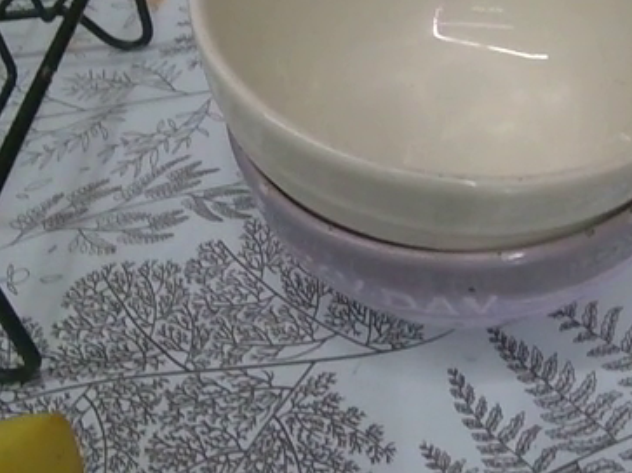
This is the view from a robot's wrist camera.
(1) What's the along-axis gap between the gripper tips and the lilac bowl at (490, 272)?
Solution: approx. 4.0 cm
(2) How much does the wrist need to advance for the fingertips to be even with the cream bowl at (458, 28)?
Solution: approx. 12.2 cm
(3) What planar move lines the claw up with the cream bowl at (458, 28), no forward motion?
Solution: 1.4 cm to the right / 3.0 cm up
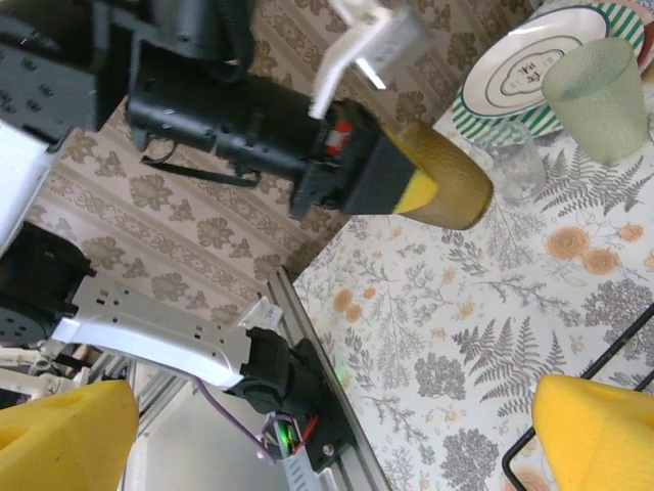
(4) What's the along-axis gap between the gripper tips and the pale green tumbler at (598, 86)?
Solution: approx. 33.2 cm
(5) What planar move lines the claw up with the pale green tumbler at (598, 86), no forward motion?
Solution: 25.7 cm to the right / 5.0 cm up
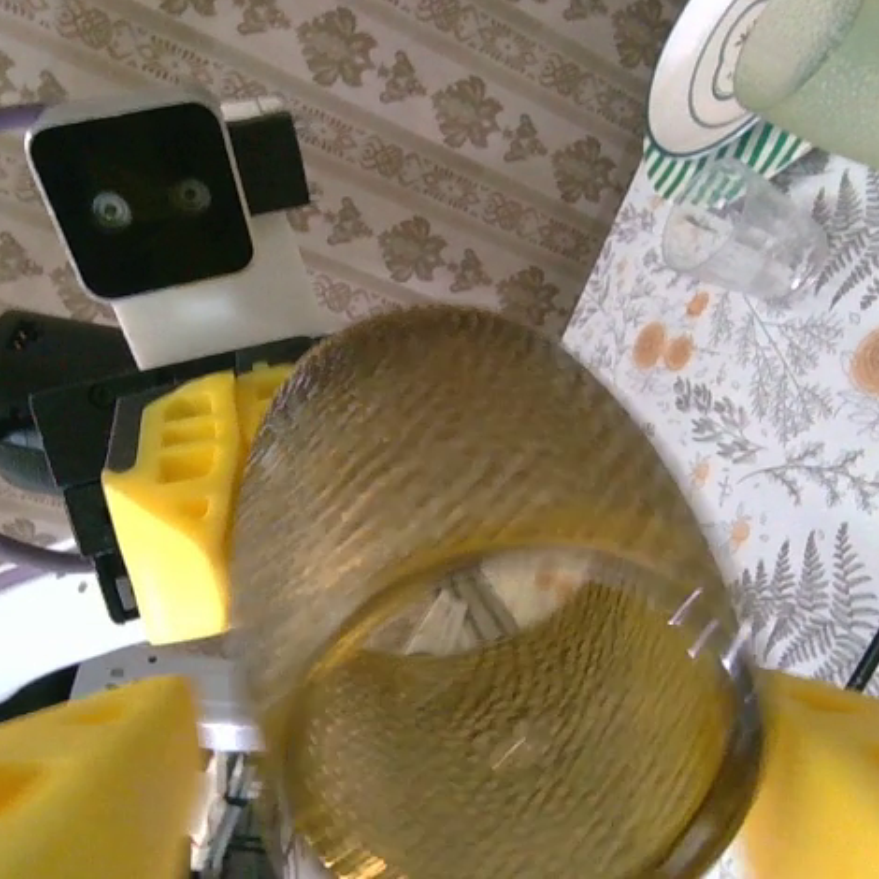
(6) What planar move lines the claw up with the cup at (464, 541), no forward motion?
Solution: 0.0 cm to the right / 3.4 cm up
